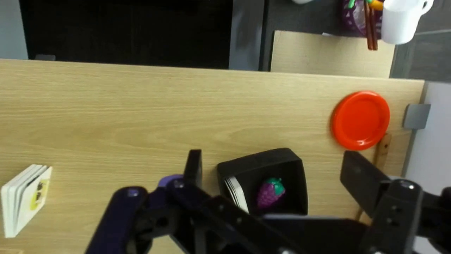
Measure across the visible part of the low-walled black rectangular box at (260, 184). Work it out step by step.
Actual size: about 18.2 cm
Edges: (219, 189), (305, 180)
Size in the image = sqrt((305 - 219)^2 + (189 - 180)^2) = 86 px
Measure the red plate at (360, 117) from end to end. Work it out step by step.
Actual size: about 13.7 cm
Edges: (333, 134), (388, 106)
Size in the image = sqrt((388 - 333)^2 + (134 - 106)^2) = 62 px
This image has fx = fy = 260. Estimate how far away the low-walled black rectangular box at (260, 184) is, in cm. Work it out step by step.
Distance from the camera = focal length * actual size / size in the image = 260 * 18.2 / 86 = 55.0 cm
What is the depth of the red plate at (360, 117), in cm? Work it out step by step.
Distance from the camera = focal length * actual size / size in the image = 260 * 13.7 / 62 = 57.5 cm
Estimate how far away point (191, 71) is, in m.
0.497
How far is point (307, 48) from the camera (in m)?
0.693
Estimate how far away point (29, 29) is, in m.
1.176
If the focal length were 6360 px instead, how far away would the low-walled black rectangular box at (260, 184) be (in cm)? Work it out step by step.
Distance from the camera = focal length * actual size / size in the image = 6360 * 18.2 / 86 = 1346.0 cm
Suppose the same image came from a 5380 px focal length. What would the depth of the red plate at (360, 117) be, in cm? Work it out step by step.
Distance from the camera = focal length * actual size / size in the image = 5380 * 13.7 / 62 = 1188.8 cm
